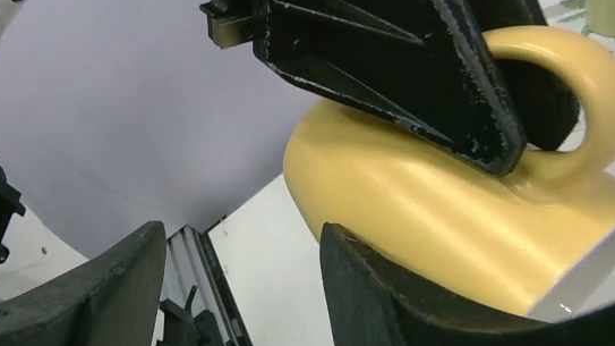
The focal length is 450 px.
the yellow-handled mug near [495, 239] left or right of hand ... right
